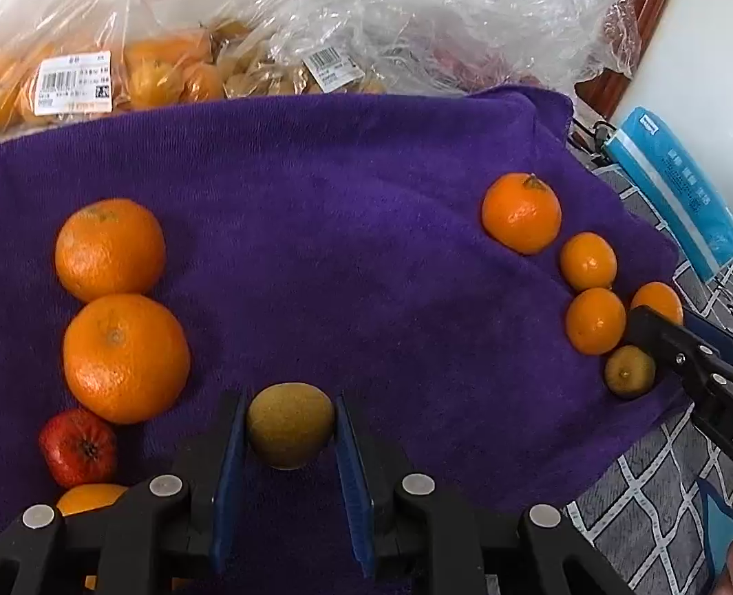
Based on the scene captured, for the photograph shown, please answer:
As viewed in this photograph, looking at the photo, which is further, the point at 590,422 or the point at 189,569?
the point at 590,422

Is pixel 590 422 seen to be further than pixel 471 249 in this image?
No

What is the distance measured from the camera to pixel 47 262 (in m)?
0.124

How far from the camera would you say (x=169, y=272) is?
0.501 ft

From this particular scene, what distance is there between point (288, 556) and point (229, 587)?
20 mm

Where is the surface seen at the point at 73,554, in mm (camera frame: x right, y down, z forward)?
(-51, 48, 52)

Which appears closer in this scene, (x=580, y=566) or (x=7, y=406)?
(x=580, y=566)

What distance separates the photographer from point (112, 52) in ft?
0.579

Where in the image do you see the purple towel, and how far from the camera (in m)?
[332,247], 0.184 m

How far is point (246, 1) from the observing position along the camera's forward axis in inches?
8.69

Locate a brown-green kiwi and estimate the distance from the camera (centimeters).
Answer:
(290, 426), 10.6 centimeters

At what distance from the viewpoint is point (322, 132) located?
209 millimetres

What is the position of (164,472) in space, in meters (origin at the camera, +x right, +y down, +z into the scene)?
(-0.060, 0.054, 0.111)

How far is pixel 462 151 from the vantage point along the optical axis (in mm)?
253

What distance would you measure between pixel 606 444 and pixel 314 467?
0.119 m

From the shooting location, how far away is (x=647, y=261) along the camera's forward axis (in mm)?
216

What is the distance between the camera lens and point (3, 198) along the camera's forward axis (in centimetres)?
11.6

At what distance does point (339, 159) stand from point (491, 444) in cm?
15.8

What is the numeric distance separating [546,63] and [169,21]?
1.159 feet
